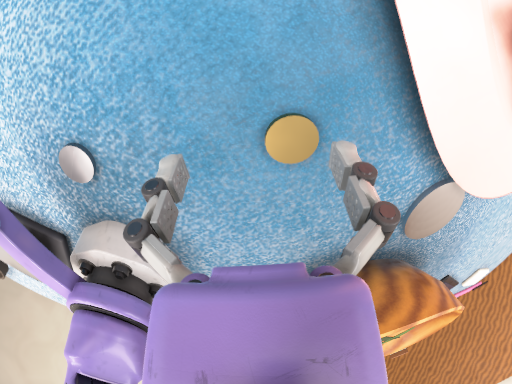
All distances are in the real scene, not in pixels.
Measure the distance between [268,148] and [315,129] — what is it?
4.1 cm

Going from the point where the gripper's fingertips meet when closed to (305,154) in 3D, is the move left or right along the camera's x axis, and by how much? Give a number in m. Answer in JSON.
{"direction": "right", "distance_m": 0.041}

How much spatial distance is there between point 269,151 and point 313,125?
0.135 ft

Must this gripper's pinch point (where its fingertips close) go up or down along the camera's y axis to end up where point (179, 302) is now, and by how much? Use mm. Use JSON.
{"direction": "down", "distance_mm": 48}

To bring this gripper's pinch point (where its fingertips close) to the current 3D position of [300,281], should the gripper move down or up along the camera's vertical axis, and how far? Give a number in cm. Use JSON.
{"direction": "down", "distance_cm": 4.3}

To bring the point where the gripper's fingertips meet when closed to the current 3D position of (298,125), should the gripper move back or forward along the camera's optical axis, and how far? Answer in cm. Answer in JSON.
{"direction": "forward", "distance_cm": 4.4}

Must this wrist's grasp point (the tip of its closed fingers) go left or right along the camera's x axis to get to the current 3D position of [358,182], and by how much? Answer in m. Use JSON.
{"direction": "right", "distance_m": 0.045}

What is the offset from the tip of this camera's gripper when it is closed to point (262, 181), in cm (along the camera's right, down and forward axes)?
(0.5, 0.9, 8.5)

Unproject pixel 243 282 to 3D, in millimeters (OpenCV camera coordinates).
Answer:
(-3, 25, 61)

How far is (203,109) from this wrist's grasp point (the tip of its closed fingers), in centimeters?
7.0

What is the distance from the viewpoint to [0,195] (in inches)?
7.74

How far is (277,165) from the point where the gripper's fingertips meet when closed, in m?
0.077

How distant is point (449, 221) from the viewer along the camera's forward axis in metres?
0.288

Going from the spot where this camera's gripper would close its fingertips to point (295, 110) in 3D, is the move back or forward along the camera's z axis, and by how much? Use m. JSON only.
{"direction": "forward", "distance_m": 0.042}

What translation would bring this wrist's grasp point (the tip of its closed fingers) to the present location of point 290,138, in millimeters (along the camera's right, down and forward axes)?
(27, -23, 52)

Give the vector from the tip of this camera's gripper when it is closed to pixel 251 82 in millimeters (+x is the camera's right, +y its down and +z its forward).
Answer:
(-4, -59, 26)

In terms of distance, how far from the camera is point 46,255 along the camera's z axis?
0.540 feet

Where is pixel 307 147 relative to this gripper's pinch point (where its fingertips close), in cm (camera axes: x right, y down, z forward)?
(4.2, -1.7, 5.8)

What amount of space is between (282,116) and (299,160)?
42mm

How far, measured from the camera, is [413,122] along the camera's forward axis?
0.179 metres
